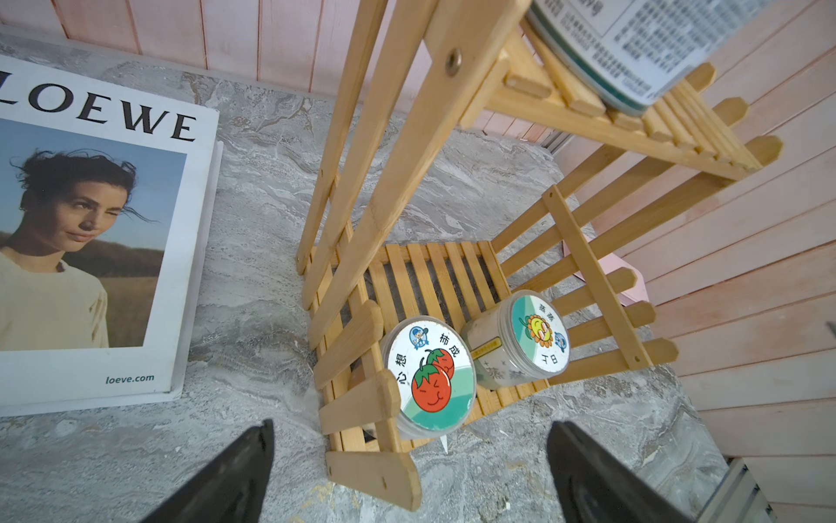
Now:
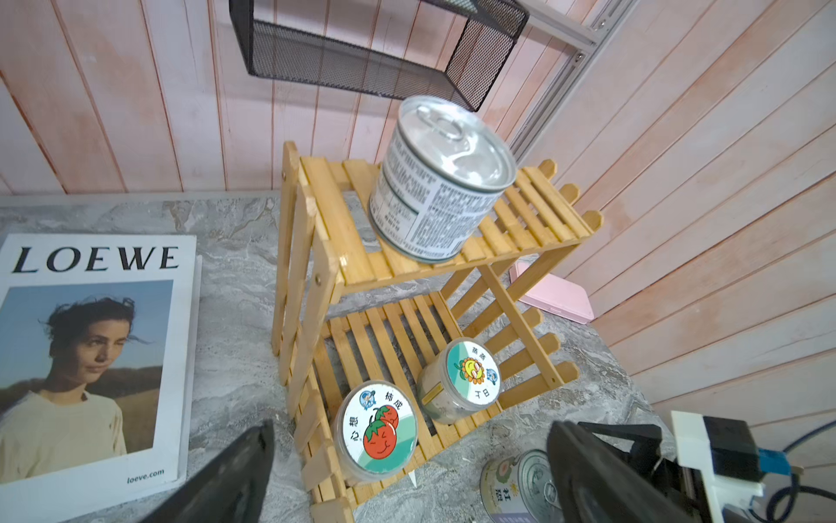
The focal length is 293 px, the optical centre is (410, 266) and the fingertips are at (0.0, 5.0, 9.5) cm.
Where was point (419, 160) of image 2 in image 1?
out of view
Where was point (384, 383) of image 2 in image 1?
[439, 322]
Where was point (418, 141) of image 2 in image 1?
out of view
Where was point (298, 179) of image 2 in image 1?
out of view
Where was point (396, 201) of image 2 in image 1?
out of view
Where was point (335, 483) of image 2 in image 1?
[387, 429]
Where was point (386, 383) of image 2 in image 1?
[441, 323]
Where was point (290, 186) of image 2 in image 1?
out of view
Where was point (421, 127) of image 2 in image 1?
out of view
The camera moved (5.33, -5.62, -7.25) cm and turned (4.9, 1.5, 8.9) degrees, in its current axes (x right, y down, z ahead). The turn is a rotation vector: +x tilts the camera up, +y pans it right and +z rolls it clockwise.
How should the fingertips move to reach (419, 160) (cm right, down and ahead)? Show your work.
Match in image 1: out of view, so can't triangulate
Depth ≈ 14.4 cm
Right of the camera ≈ 0.4 cm
Down from the camera ≈ -4.9 cm
Offset = (right, down, depth) - fingertips = (0.4, -4.9, 14.4) - (0.0, 5.0, 9.5) = (0.4, -9.9, 4.9) cm
Would closing now pinch that exact spot? no
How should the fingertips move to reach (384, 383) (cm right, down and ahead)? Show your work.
Match in image 1: (439, 322)
Lens distortion: small
Corrected for the turn = (439, 322) rotated by (-4.9, -1.5, -8.9) degrees = (442, 343)
Disparity in x = 442 - 384 = 58 px
Pixels from centre = 442 - 410 = 32 px
Depth = (focal length · move right - pixels from centre · move ahead) / disparity = (293 · 5.33 - 32 · (-7.25)) / 58 = (1561.69 - (-232)) / 58 = 1793.69 / 58 = 30.9 cm
Right of the camera ≈ -2.7 cm
Down from the camera ≈ 11.4 cm
Offset = (right, down, depth) - fingertips = (-2.7, 11.4, 30.9) - (0.0, 5.0, 9.5) = (-2.7, 6.4, 21.4) cm
Would closing now pinch that exact spot? no
